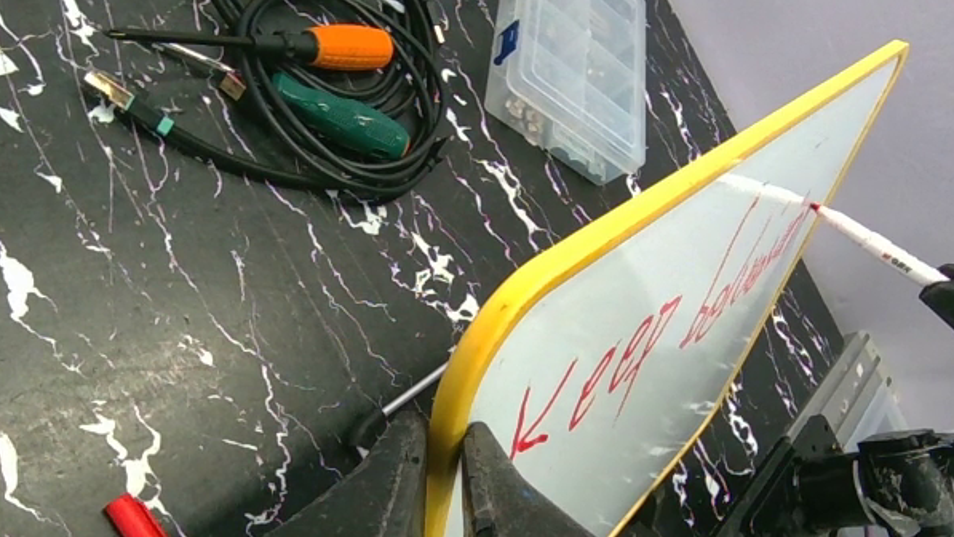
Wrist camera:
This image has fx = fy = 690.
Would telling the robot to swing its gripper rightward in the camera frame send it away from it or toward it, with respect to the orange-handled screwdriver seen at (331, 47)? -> away from it
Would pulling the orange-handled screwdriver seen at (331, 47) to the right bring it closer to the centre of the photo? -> yes
